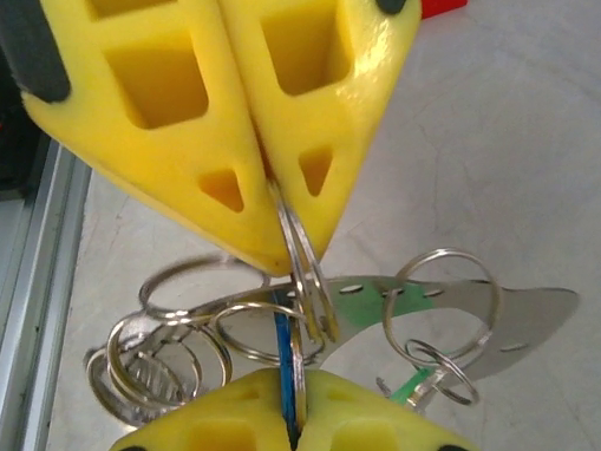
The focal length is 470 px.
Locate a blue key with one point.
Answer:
(288, 352)

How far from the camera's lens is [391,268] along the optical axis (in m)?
0.263

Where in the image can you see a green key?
(416, 379)

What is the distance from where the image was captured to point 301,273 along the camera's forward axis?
65 millimetres

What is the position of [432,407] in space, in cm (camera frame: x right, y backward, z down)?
(6.3, -22.3, 8.7)

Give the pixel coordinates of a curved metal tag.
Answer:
[509, 311]

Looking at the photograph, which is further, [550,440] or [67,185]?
[67,185]

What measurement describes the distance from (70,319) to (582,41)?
1.319ft

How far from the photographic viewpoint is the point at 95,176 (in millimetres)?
312

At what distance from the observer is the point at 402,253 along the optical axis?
0.267 m

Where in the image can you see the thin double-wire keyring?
[300, 248]

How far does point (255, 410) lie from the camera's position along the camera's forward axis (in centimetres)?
7.4

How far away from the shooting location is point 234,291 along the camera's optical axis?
26.1cm

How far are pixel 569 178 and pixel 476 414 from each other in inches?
6.22

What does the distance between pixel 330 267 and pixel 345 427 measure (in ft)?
0.640

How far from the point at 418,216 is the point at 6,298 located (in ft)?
0.825

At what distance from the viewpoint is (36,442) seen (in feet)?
0.739

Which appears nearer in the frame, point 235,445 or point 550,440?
point 235,445

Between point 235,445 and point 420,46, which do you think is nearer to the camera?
point 235,445

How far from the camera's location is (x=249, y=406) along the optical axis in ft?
0.246

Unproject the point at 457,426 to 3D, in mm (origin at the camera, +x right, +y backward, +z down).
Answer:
(73, -218, 94)
